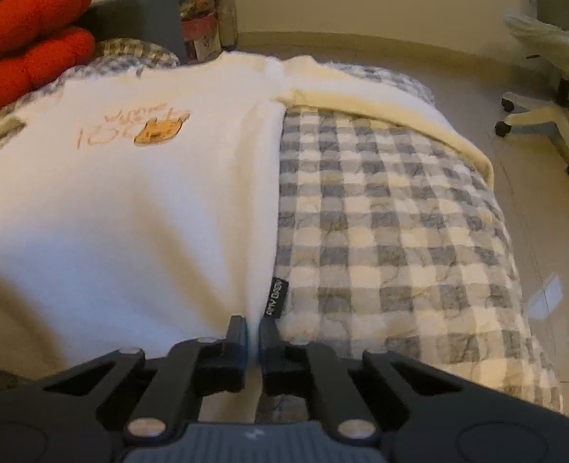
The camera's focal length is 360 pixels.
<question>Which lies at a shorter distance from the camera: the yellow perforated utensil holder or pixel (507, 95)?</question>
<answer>not in view</answer>
<question>Point to a small black side label.</question>
<answer>(276, 299)</answer>
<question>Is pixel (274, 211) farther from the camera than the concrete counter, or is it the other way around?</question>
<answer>no concrete counter in view</answer>
